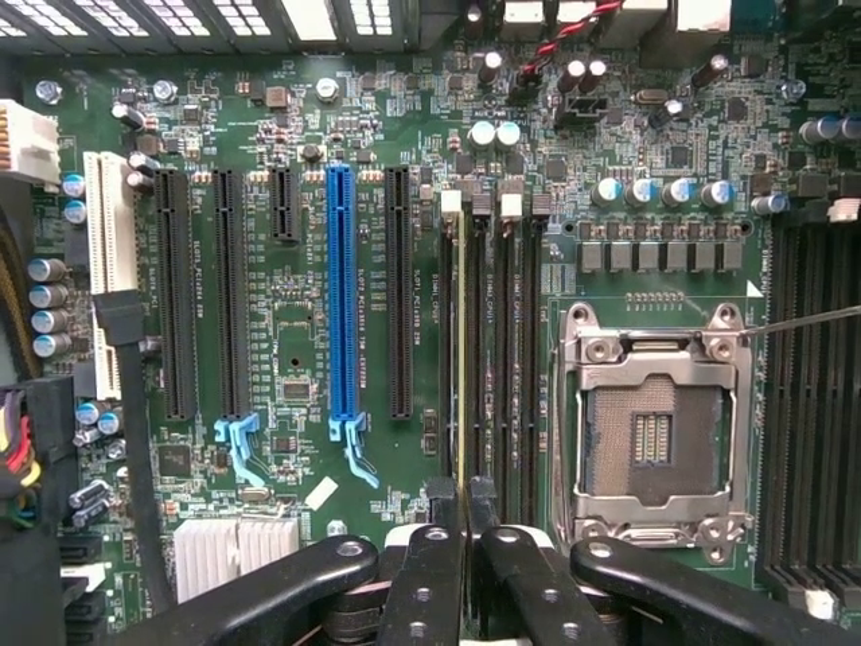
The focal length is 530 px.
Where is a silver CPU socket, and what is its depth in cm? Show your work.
Position in the image: (650, 403)
Opposite edges: (553, 433), (748, 434)
Span in pixels = sqrt((748 - 553)^2 + (434 - 433)^2) = 195 px
True span ≈ 7.6 cm
Distance from the camera = focal length * true span / span in pixels = 530 * 7.6 / 195 = 20.7 cm
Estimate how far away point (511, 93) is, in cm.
18.9
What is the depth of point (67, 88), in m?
0.19
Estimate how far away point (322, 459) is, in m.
0.20
